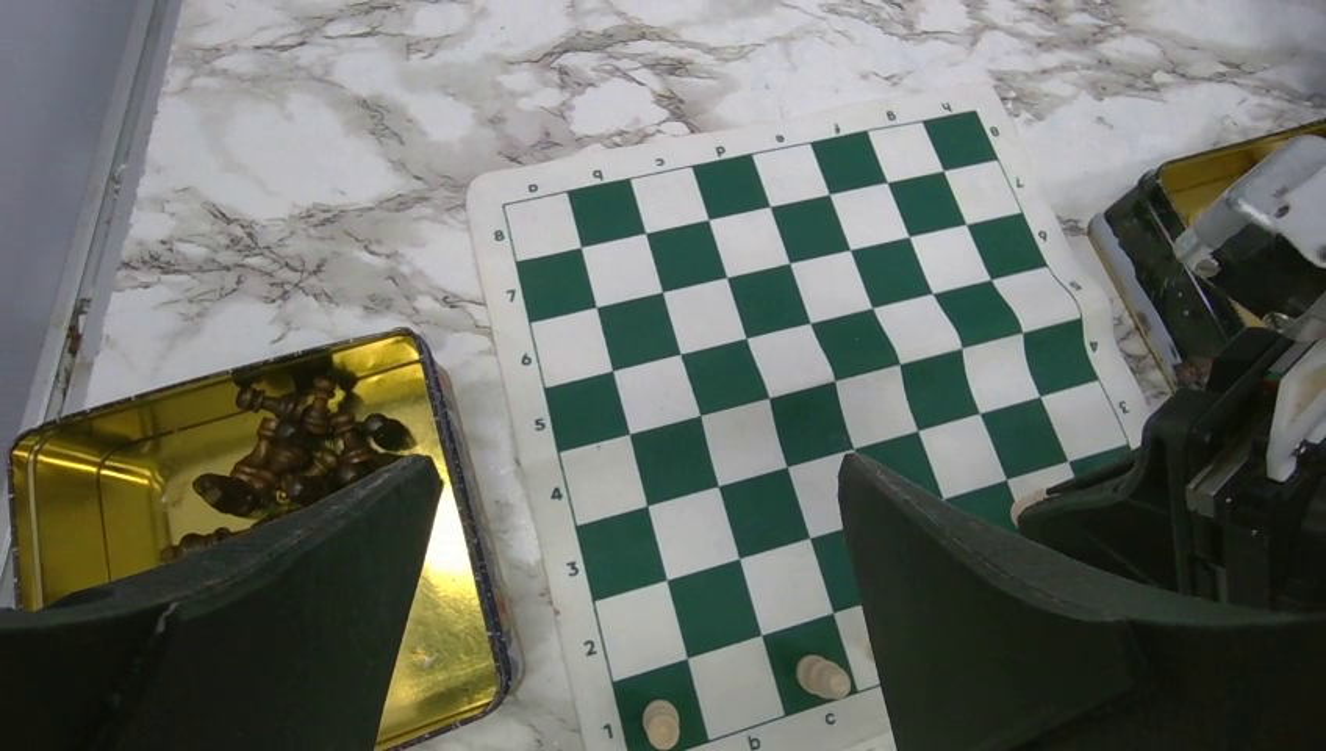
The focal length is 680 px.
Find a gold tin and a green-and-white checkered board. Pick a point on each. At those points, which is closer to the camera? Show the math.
Gold tin: pixel (108, 462), depth ~ 31.1 cm
Green-and-white checkered board: pixel (788, 293), depth ~ 37.6 cm
Comparison: 31.1 < 37.6
Answer: gold tin
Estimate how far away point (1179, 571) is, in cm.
21.7
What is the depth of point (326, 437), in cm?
32.8
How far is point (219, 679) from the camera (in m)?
0.076
